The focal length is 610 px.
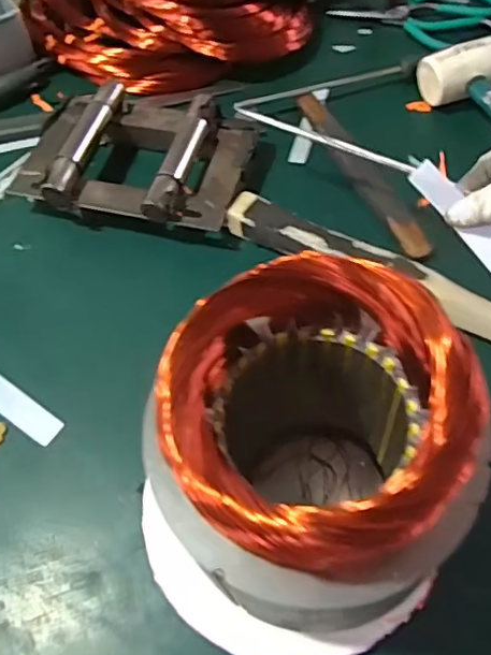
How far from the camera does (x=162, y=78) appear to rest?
0.669 metres

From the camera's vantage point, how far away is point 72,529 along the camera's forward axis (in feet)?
1.421

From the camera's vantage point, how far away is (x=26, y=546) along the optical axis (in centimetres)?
42.9

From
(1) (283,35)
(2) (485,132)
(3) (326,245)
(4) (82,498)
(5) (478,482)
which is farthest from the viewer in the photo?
(1) (283,35)

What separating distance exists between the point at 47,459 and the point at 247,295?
0.841 feet

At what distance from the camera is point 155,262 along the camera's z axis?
54.4cm

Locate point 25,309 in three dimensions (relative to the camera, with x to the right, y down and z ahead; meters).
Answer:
(-0.184, -0.015, 0.527)

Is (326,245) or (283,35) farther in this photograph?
(283,35)

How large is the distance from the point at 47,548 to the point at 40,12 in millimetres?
579

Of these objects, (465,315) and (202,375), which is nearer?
(202,375)

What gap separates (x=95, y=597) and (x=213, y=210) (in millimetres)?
309

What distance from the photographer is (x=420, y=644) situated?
36.7 cm

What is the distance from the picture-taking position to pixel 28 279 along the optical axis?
1.778 ft

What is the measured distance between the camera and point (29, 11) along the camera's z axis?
69.6 centimetres

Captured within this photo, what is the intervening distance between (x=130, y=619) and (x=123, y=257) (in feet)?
0.973

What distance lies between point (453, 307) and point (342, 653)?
0.248 metres

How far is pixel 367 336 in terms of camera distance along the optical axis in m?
0.297

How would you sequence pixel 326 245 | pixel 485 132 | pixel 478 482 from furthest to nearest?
pixel 485 132
pixel 326 245
pixel 478 482

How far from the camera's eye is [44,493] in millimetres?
446

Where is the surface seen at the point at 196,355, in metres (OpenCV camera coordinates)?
(-0.021, 0.012, 0.265)

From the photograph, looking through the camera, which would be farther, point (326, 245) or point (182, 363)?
point (326, 245)

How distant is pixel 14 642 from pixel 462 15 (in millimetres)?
721

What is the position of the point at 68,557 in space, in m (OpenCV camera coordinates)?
(-0.119, 0.157, 0.423)
